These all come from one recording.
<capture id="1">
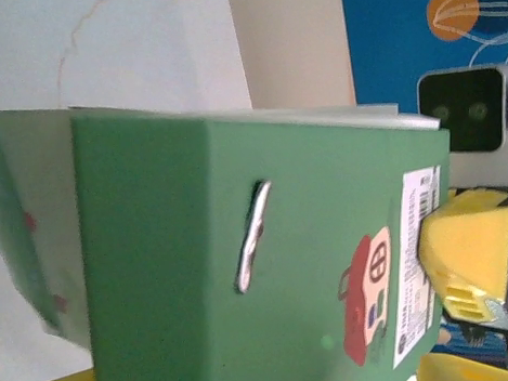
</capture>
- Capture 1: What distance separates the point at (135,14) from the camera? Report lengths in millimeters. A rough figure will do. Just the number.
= 392
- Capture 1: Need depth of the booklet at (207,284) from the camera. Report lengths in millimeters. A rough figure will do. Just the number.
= 54
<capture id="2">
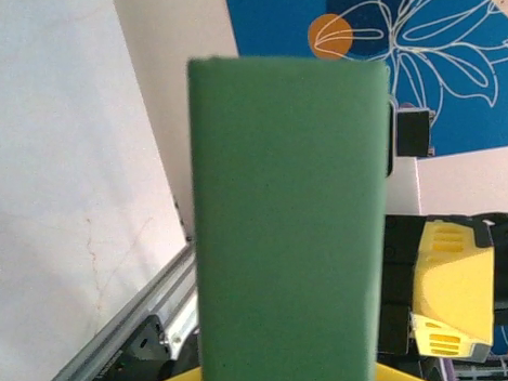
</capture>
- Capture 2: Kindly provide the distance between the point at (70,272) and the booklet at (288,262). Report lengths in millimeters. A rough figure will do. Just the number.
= 433
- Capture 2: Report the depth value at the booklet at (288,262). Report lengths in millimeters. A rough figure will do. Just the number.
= 48
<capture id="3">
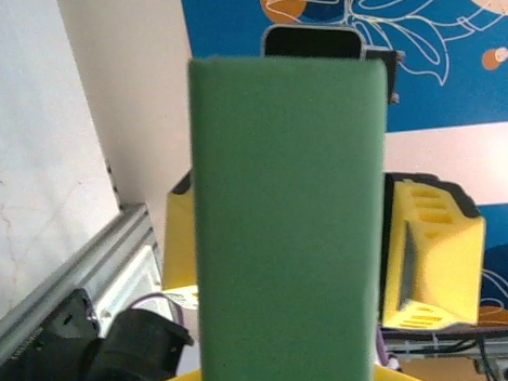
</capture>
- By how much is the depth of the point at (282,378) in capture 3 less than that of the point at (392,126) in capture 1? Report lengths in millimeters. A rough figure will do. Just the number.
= 61
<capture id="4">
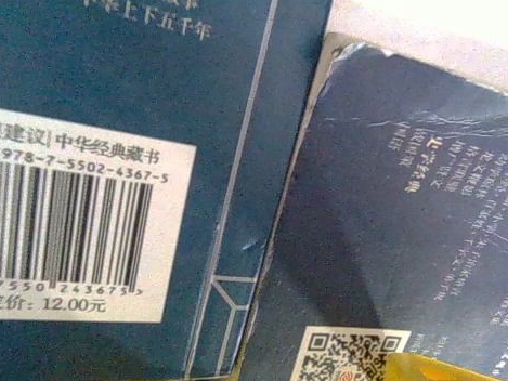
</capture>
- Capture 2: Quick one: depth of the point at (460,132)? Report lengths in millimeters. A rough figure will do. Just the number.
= 578
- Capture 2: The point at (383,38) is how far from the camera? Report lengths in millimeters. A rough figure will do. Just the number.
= 568
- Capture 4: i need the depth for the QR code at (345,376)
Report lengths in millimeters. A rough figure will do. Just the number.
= 85
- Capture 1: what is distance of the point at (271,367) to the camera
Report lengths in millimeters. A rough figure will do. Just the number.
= 68
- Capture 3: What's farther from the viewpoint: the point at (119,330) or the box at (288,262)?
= point at (119,330)
